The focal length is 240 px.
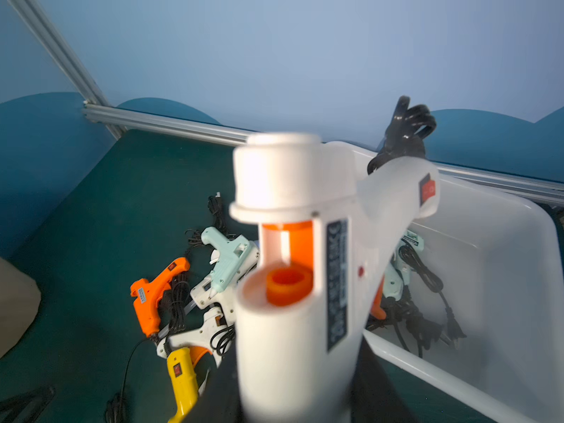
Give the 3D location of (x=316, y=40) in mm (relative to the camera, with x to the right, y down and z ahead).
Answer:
(59, -270, 391)

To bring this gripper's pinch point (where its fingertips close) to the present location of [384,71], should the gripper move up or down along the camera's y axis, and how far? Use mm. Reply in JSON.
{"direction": "up", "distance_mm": 268}

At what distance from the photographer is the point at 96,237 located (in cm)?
55.6

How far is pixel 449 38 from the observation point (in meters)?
0.325

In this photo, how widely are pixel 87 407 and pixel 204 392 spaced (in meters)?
0.489

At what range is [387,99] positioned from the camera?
422mm

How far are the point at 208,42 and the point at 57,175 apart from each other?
531mm

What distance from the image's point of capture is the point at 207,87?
0.548 m

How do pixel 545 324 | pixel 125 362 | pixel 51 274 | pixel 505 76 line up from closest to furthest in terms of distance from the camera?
pixel 545 324, pixel 505 76, pixel 125 362, pixel 51 274

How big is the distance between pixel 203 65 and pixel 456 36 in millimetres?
459

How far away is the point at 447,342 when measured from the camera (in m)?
0.393

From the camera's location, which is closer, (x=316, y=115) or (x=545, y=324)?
(x=545, y=324)

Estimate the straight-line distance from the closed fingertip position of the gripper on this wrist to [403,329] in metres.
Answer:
0.398

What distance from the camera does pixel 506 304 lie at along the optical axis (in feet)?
1.205

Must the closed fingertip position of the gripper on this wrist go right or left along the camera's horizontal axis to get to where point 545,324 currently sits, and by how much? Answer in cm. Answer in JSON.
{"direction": "right", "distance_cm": 33.3}

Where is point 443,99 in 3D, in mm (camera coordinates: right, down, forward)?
(278, -179, 393)

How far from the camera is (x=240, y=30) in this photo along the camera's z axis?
1.392ft

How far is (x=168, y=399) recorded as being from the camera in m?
0.387

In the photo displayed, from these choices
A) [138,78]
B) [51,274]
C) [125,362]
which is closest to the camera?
[125,362]

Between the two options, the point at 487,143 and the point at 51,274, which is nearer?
the point at 487,143

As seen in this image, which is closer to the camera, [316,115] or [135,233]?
[316,115]

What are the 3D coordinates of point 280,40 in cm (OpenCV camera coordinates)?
(-0.3, -28.4, 41.3)

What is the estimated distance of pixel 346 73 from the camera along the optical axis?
0.410 metres

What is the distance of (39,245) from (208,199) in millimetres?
384

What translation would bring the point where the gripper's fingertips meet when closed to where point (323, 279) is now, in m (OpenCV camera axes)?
(0.004, -0.030, -0.030)

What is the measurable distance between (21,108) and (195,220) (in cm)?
46.0

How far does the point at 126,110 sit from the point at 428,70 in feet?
2.401
